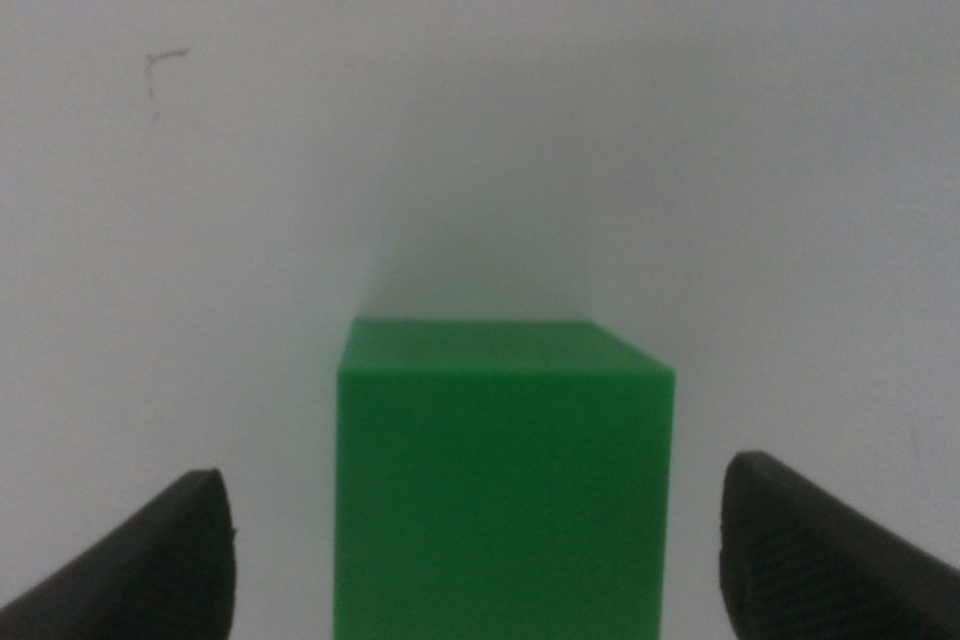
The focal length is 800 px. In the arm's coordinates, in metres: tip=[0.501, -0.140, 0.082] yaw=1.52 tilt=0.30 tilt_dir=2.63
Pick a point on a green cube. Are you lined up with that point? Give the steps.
Green cube: at (505, 415)
Spot straight below the gripper: (467, 495)
Offset right in the image ≈ 0.007 m
Offset up in the image ≈ 0.013 m
Image right, in the arm's axes = (cos(yaw), sin(yaw)) = (cos(1.52), sin(1.52)) = (0.051, 0.999)
Image up, in the arm's axes = (-sin(yaw), cos(yaw)) = (-0.999, 0.051)
Move = offset right × image right + offset up × image up = 0.007 × (0.051, 0.999) + 0.013 × (-0.999, 0.051) = (-0.013, 0.008) m
Goal = tip + move = (0.501, -0.140) + (-0.013, 0.008) = (0.488, -0.132) m
Length of the move = √((-0.013)² + 0.008²) = 0.015 m
Lined up (within 0.02 m)? 0.015 < 0.02, so yes
